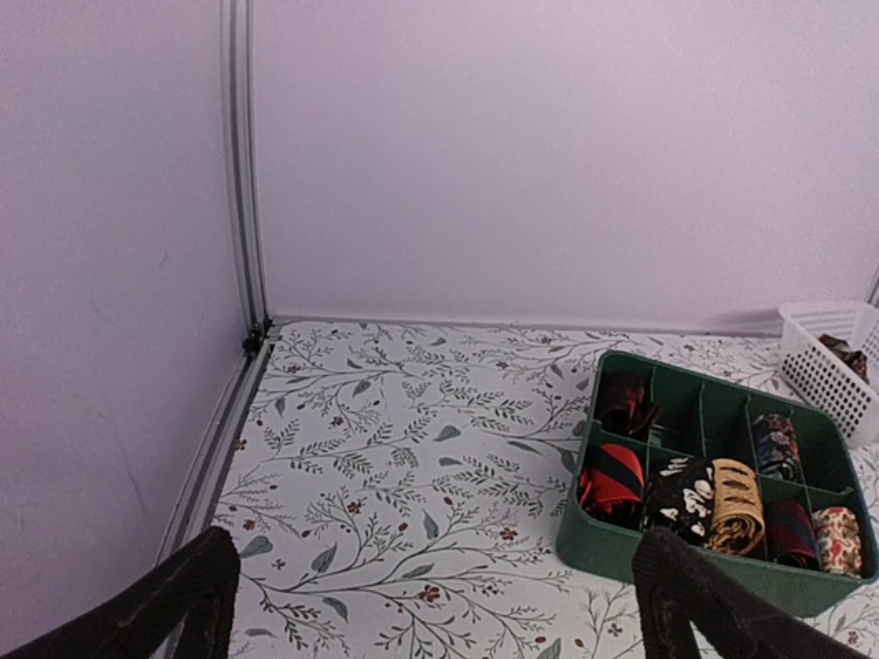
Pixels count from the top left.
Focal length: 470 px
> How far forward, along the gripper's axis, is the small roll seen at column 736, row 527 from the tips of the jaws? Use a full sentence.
The approach depth from the fingertips to the small roll seen at column 736, row 527 is about 5.7 in.
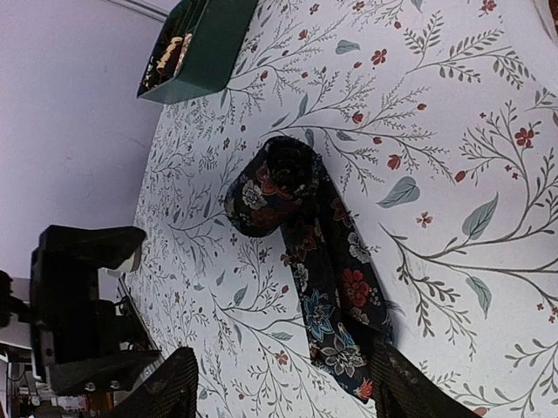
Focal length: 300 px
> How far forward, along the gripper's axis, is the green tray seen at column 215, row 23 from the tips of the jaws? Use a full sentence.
The approach depth from the fingertips to the green tray seen at column 215, row 23 is about 15.8 in.
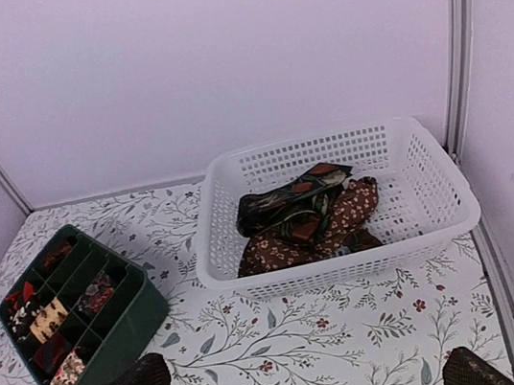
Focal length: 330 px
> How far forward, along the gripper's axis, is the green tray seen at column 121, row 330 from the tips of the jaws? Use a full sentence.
The approach depth from the fingertips to the green tray seen at column 121, row 330 is about 7.6 in.
